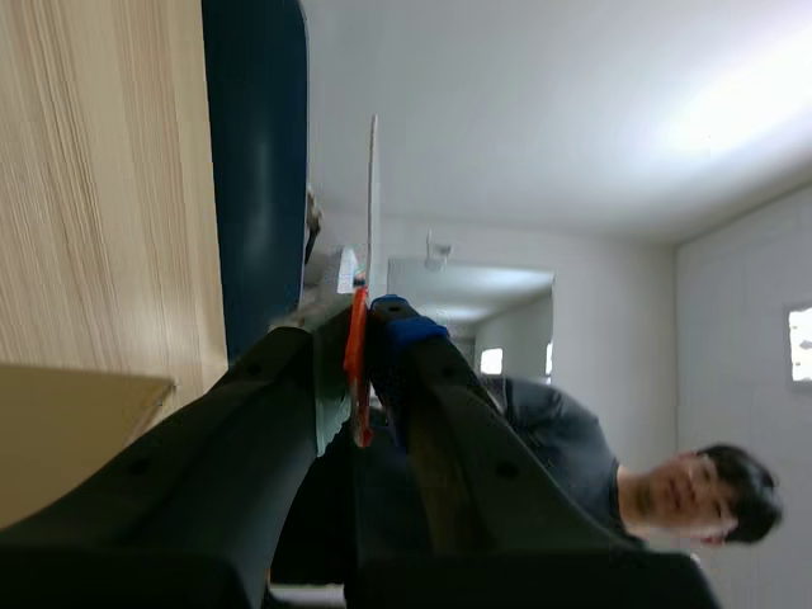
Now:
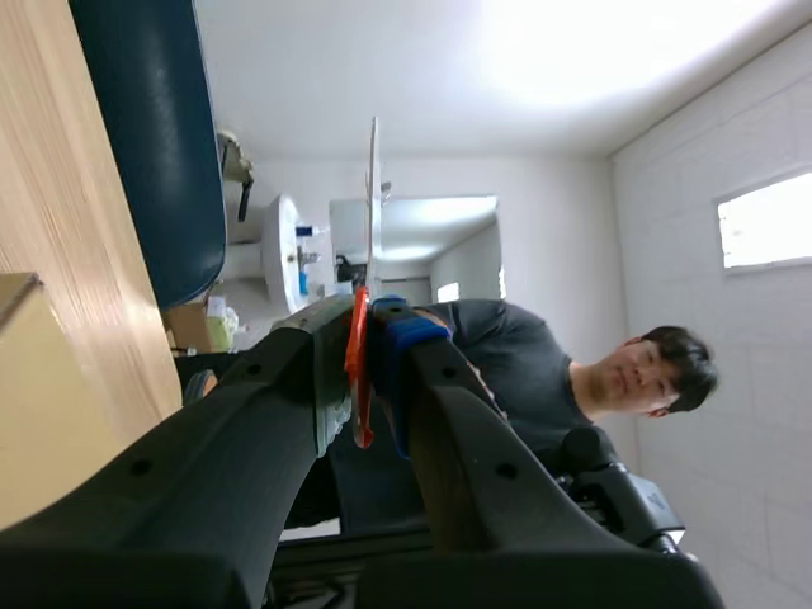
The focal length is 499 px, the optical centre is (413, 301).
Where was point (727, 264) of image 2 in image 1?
[796, 376]
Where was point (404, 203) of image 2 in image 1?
[459, 267]
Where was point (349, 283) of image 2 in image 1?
hidden
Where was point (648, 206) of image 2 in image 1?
[713, 302]
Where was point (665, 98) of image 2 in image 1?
[740, 198]
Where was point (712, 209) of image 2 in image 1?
[782, 317]
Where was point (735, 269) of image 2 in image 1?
[803, 383]
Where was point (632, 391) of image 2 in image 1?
[684, 508]
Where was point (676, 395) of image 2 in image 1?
[735, 521]
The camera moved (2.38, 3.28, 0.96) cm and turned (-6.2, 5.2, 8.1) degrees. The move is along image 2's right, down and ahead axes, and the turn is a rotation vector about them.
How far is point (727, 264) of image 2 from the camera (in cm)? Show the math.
In image 1: (796, 376)
Lens distortion: small
Without the rotation = (796, 376) rotated by (6.2, -5.2, -8.1) degrees = (730, 271)
Disparity in y = 271 - 264 = 7 px, too small to triangulate
Depth by eye ≈ 208.5 cm
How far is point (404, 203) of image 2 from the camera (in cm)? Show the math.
In image 1: (459, 267)
Lens distortion: small
Without the rotation = (459, 267) rotated by (6.2, -5.2, -8.1) degrees = (405, 209)
Disparity in y = 209 - 203 = 6 px, too small to triangulate
Depth by eye ≈ 277.2 cm
